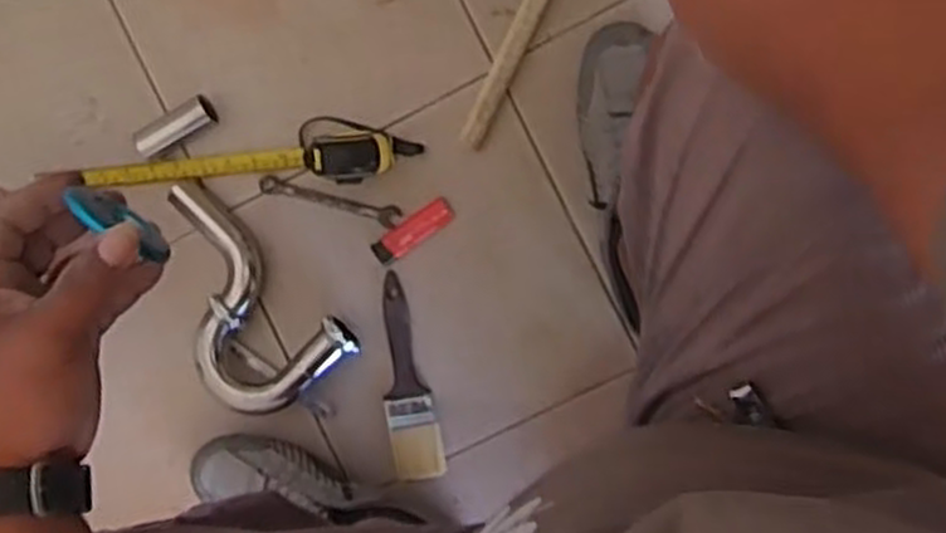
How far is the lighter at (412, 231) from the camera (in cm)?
88.5
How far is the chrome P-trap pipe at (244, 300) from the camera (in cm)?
90.5
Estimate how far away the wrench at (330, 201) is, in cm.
90.1
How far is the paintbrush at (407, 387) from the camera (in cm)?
90.0
